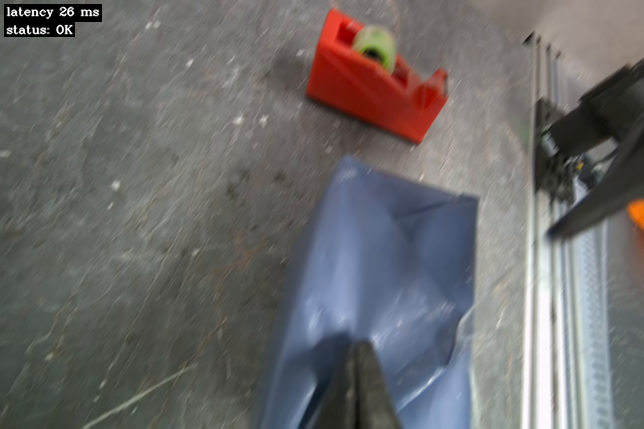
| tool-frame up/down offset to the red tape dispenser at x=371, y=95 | Up 74 mm. |
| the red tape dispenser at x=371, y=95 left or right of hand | Right. |
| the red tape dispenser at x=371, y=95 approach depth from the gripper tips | 238 mm. |
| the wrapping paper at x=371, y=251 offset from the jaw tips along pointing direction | 23 mm. |
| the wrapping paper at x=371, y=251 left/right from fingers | Right 6 mm. |
